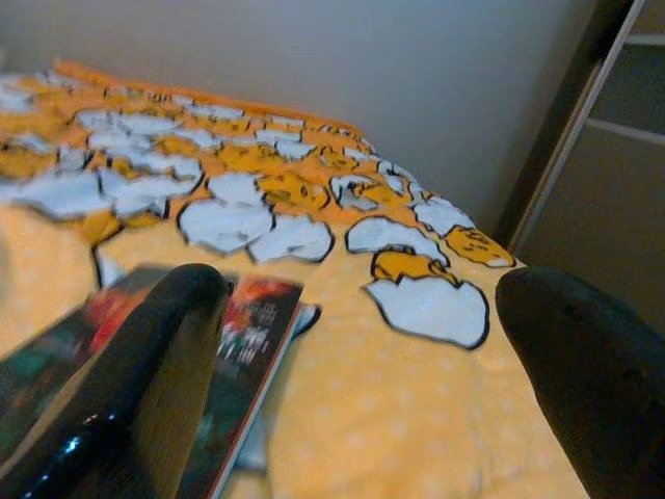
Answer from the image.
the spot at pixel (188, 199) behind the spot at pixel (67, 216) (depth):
4.6 inches
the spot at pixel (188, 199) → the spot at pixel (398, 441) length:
15.7 inches
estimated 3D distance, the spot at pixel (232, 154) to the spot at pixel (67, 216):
14.8 inches
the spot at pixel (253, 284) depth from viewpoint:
13.0 inches
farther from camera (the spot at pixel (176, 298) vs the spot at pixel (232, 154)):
The spot at pixel (232, 154)
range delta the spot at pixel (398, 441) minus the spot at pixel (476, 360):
-3.6 inches
